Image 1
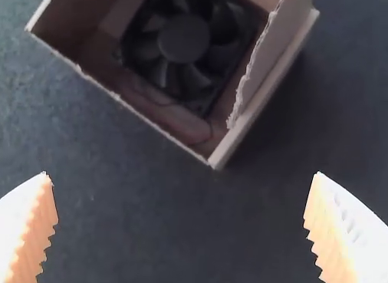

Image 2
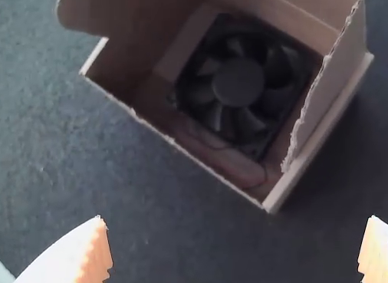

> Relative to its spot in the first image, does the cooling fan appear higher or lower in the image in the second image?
Lower
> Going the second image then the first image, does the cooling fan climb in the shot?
Yes
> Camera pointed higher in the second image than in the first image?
Yes
